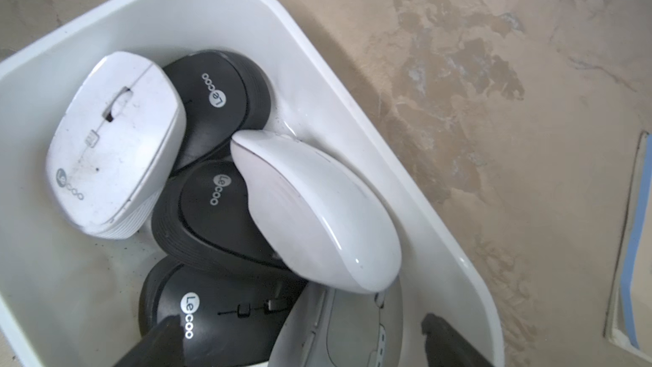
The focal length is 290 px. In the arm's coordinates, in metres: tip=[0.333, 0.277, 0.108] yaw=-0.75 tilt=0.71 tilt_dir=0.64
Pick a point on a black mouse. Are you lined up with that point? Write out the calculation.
Black mouse: at (234, 312)
Going straight down, the gripper lands at: (286, 299)
Offset right in the picture ≈ -0.028 m
Offset up in the picture ≈ -0.005 m
Picture right, in the arm's axes = (cos(yaw), sin(yaw)) = (cos(-0.75), sin(-0.75)) = (0.732, -0.682)
Picture up, in the arm's axes = (-sin(yaw), cos(yaw)) = (0.682, 0.732)
Move = offset right × picture right + offset up × picture up = -0.028 × (0.732, -0.682) + (-0.005) × (0.682, 0.732) = (-0.024, 0.015) m
Goal = tip + move = (0.333, 0.277) + (-0.024, 0.015) = (0.309, 0.292) m
Length of the move = √((-0.024)² + 0.015²) = 0.028 m
Lined up (within 0.02 m)? 0.028 ≥ 0.02, so no
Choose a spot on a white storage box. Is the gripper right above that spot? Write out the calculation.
White storage box: at (56, 280)
Going straight down, the gripper lands at: (286, 299)
Offset right in the picture ≈ -0.112 m
Offset up in the picture ≈ 0.012 m
Picture right, in the arm's axes = (cos(yaw), sin(yaw)) = (cos(-0.75), sin(-0.75)) = (0.732, -0.682)
Picture up, in the arm's axes = (-sin(yaw), cos(yaw)) = (0.682, 0.732)
Move = offset right × picture right + offset up × picture up = -0.112 × (0.732, -0.682) + 0.012 × (0.682, 0.732) = (-0.074, 0.085) m
Goal = tip + move = (0.333, 0.277) + (-0.074, 0.085) = (0.259, 0.362) m
Length of the move = √((-0.074)² + 0.085²) = 0.113 m
Lined up (within 0.02 m)? 0.113 ≥ 0.02, so no
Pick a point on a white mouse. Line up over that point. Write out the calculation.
White mouse: at (318, 213)
Going straight down, the gripper lands at: (286, 299)
Offset right in the picture ≈ 0.009 m
Offset up in the picture ≈ 0.040 m
Picture right, in the arm's axes = (cos(yaw), sin(yaw)) = (cos(-0.75), sin(-0.75)) = (0.732, -0.682)
Picture up, in the arm's axes = (-sin(yaw), cos(yaw)) = (0.682, 0.732)
Move = offset right × picture right + offset up × picture up = 0.009 × (0.732, -0.682) + 0.040 × (0.682, 0.732) = (0.034, 0.023) m
Goal = tip + move = (0.333, 0.277) + (0.034, 0.023) = (0.367, 0.300) m
Length of the move = √(0.034² + 0.023²) = 0.041 m
Lined up before the move (within 0.02 m)? 0.041 ≥ 0.02, so no
